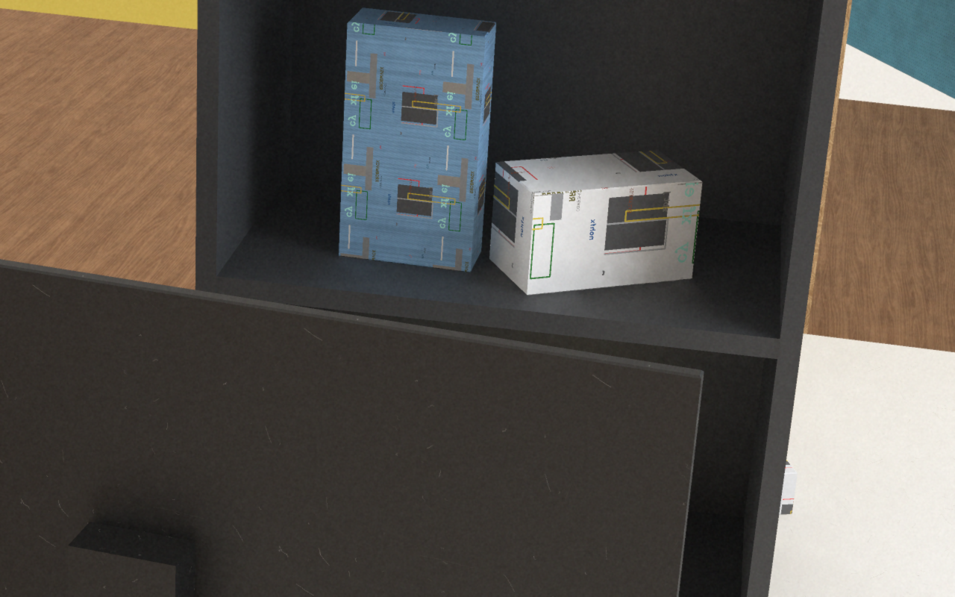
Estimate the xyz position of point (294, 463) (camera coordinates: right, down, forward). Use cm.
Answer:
(-8.6, 7.7, 95.4)

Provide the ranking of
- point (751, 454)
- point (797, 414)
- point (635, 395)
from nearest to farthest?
point (635, 395) < point (751, 454) < point (797, 414)

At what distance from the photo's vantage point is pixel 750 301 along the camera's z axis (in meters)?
1.363

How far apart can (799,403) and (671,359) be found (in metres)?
0.315

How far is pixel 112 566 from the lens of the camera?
3.181 feet

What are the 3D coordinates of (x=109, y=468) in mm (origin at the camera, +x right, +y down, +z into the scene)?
(-178, 82, 982)

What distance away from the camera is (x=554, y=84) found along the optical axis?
4.878 ft

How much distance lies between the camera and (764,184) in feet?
4.898

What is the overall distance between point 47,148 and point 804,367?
11.787ft

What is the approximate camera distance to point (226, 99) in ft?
4.331

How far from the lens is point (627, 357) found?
156.0 cm

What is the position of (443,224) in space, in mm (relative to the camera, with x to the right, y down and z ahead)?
(-23, -50, 1370)

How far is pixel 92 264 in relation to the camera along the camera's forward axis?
4488mm

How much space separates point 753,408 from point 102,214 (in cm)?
340.7

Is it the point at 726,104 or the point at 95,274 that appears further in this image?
the point at 726,104

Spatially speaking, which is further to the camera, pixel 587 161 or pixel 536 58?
pixel 536 58

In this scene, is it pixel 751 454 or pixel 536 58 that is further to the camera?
pixel 751 454

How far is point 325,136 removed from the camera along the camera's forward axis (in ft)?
5.010

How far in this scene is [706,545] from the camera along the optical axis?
1.552 meters

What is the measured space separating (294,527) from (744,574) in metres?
0.570

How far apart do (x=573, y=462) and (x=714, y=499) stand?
0.697 meters

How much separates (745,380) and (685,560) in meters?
0.144

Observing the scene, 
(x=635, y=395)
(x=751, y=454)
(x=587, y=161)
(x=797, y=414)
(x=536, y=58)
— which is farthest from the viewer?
(x=797, y=414)
